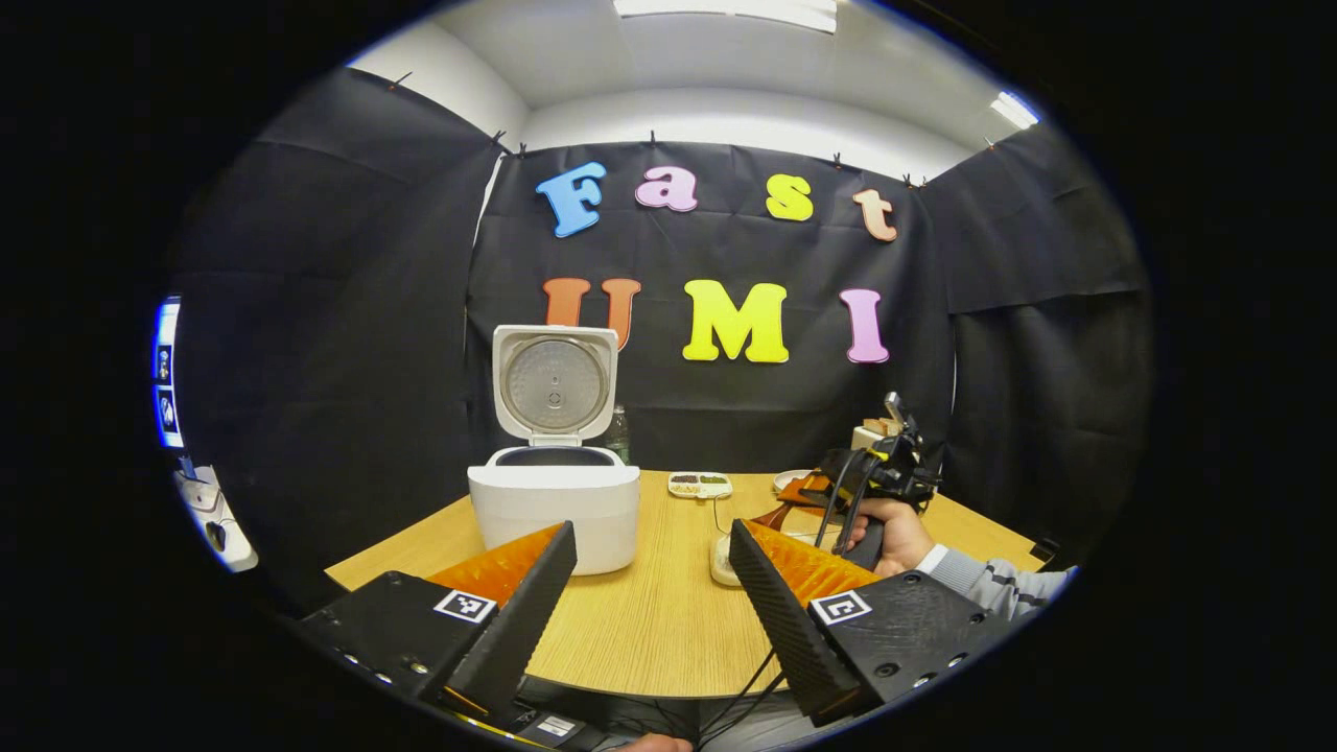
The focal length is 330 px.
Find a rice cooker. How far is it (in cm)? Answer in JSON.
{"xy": [554, 512], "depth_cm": 34.2}
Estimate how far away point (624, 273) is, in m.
1.000
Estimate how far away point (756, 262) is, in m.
0.980
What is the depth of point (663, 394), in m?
1.006
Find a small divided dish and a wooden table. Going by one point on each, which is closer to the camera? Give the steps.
Small divided dish: at (700, 484), depth ≈ 76.2 cm
Wooden table: at (648, 627), depth ≈ 27.3 cm
Depths: 27.3 < 76.2
Closer: wooden table
